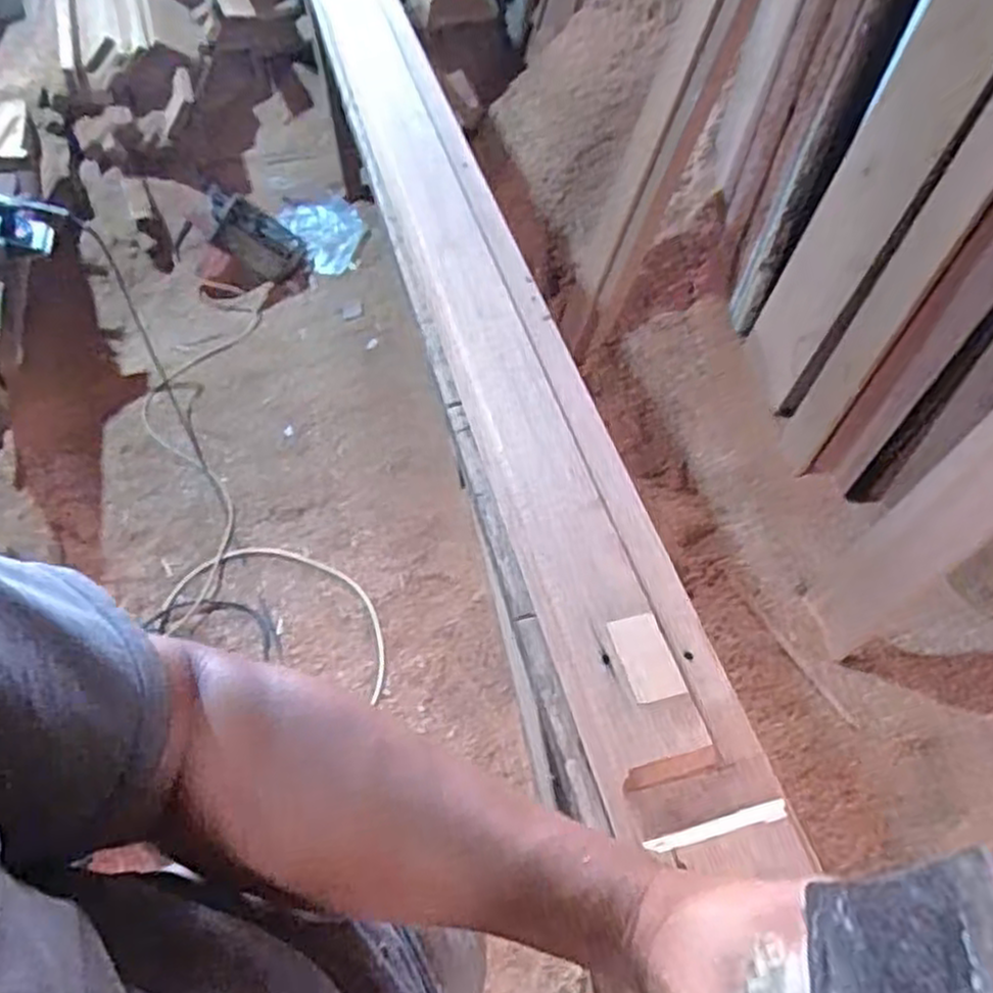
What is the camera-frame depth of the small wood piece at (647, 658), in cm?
53.3
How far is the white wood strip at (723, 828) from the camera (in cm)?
47.4
